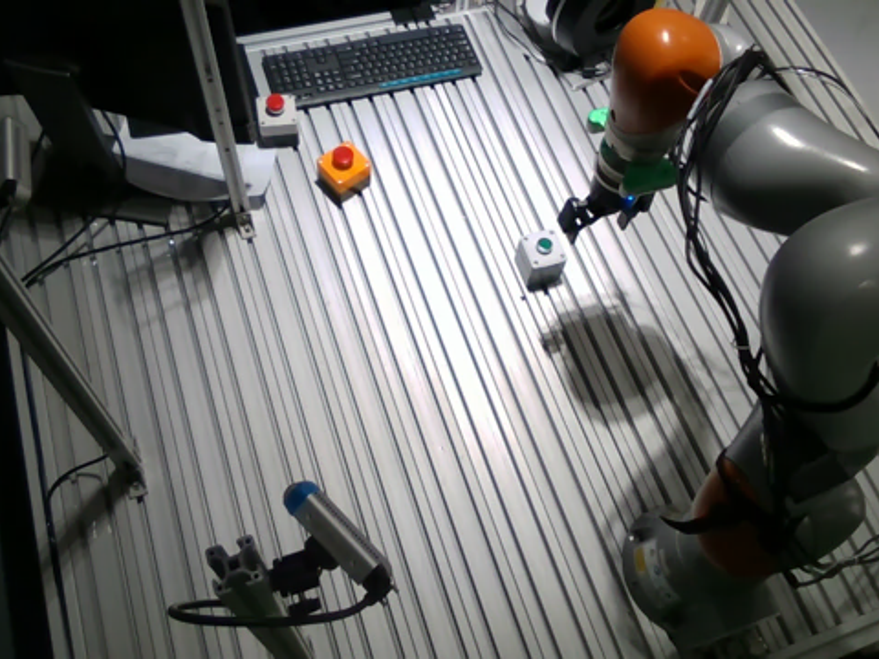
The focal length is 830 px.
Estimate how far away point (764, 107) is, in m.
0.843
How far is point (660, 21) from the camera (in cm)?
95.1
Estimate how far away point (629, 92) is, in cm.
100.2
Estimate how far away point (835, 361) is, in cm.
73.6
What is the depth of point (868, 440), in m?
0.826
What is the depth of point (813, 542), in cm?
94.7
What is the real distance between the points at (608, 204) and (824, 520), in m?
0.520
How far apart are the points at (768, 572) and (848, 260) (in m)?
0.421
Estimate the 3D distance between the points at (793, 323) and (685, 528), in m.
0.365
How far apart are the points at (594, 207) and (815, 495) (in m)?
0.539
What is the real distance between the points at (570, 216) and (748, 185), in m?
0.432
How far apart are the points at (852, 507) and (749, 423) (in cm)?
18.7
